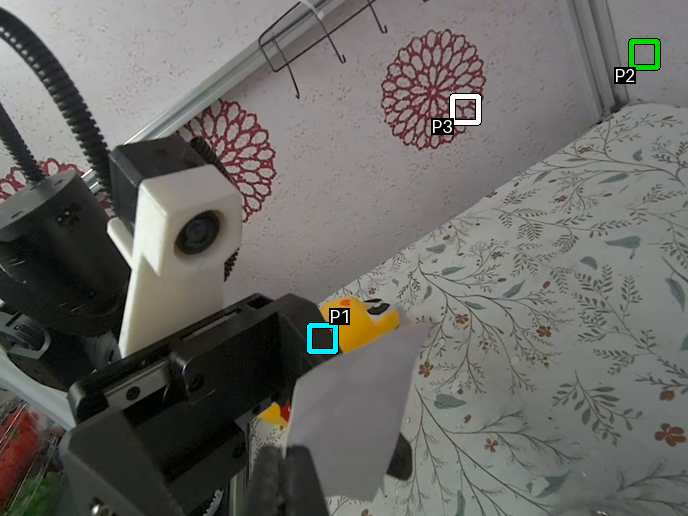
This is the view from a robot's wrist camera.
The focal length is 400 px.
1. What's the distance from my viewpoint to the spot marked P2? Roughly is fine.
~64 cm
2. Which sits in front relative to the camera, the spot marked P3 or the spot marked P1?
the spot marked P1
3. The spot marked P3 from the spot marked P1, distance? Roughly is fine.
~62 cm
